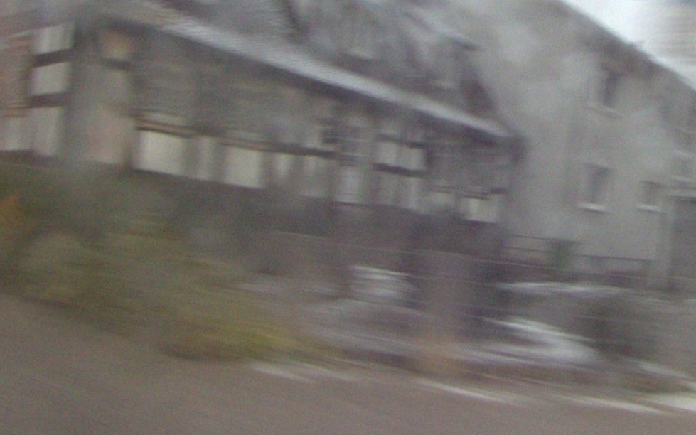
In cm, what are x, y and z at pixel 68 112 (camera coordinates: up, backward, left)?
(161, -1231, 436)

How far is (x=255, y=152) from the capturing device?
14.5 m

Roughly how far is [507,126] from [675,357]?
14703mm

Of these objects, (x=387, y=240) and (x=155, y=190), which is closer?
(x=155, y=190)

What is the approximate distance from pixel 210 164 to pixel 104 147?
6.23 feet

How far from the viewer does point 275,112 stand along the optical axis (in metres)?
14.7

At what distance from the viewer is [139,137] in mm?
12964

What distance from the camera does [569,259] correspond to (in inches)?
637

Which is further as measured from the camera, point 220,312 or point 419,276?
point 419,276

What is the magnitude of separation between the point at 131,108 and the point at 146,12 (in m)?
4.54

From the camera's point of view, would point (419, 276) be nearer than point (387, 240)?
Yes

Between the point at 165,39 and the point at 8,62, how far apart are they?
6.96 metres

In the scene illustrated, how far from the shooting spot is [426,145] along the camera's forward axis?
17.8m

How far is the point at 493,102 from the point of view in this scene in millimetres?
20890

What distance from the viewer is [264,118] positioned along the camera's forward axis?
48.1 feet

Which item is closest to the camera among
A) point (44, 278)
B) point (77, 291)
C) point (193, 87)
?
point (77, 291)

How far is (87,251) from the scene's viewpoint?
7251 mm

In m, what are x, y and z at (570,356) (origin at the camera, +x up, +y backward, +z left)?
(-1.37, -6.89, -2.27)

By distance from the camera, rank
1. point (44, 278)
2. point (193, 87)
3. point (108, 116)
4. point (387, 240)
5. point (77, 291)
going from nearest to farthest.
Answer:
point (77, 291) → point (44, 278) → point (108, 116) → point (193, 87) → point (387, 240)

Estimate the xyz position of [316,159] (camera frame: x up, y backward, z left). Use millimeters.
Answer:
(1194, -15524, 626)

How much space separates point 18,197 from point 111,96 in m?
4.71

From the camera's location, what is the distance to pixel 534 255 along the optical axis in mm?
18304

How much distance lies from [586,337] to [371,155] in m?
10.6
